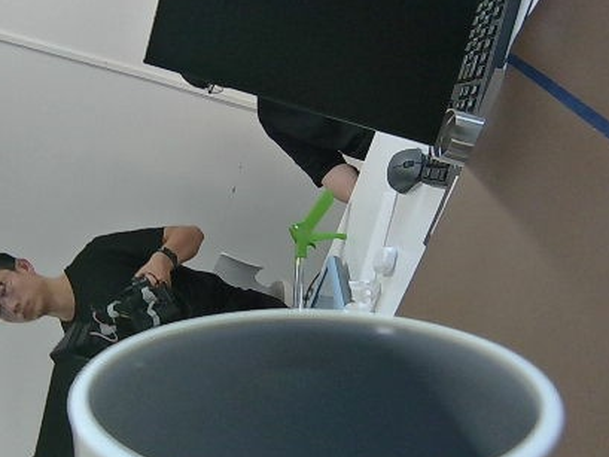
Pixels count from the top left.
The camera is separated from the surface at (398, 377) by 6.0 in.
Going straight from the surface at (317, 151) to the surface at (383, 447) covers 71.7 in.
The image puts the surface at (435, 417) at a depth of 5.9 in.
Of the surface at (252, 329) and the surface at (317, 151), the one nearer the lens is the surface at (252, 329).
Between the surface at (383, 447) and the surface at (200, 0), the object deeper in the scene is the surface at (200, 0).
